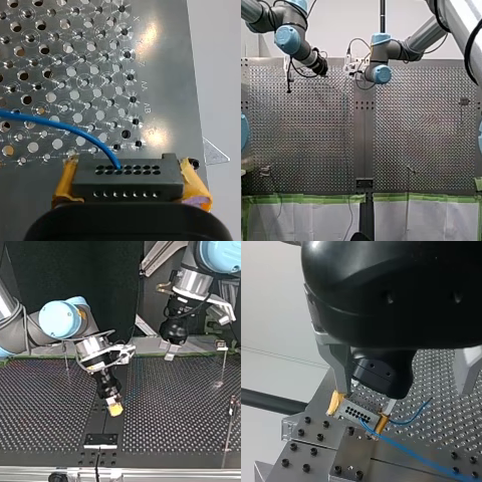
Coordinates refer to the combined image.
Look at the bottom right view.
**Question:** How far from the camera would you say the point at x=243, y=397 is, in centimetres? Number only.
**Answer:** 57.5

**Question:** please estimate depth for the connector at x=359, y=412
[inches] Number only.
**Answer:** 12.7

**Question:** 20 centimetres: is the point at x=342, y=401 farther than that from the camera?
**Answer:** yes

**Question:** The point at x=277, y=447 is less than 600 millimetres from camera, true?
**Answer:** no

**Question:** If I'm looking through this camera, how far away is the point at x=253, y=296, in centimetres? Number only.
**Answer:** 169.3

